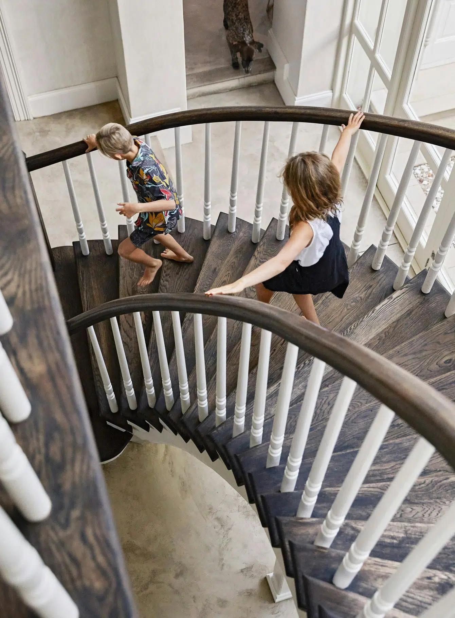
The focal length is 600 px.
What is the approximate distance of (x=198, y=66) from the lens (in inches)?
206

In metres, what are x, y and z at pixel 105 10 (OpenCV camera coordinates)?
(-0.93, -2.28, 4.55)

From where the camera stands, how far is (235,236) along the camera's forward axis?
3297 millimetres

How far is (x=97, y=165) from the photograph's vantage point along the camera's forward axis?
15.6 feet

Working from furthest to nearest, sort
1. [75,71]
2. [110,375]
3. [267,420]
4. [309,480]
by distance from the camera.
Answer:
[75,71] > [110,375] > [267,420] > [309,480]

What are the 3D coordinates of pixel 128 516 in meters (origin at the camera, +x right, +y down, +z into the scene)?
(-0.60, 1.27, 3.65)

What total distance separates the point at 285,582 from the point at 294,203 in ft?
7.27

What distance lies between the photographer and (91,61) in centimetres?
485

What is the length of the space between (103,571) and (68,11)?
4.75m

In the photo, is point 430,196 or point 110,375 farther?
point 110,375

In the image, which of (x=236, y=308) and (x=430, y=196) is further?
(x=430, y=196)

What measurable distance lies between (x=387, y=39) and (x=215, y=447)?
10.3 ft

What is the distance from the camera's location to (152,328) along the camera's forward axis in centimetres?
312

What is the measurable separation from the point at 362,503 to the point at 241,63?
4.38m

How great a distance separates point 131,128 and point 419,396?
2215 mm

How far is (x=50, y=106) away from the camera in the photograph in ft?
16.5

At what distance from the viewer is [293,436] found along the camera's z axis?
1.85 m

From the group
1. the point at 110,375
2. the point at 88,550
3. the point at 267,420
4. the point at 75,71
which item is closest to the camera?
the point at 88,550

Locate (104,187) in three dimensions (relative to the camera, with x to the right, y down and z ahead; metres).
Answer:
(-0.95, -0.94, 4.64)

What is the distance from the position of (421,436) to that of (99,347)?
6.44 feet

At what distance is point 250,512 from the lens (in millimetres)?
3689

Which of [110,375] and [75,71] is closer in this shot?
[110,375]

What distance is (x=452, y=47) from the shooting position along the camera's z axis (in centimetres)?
355
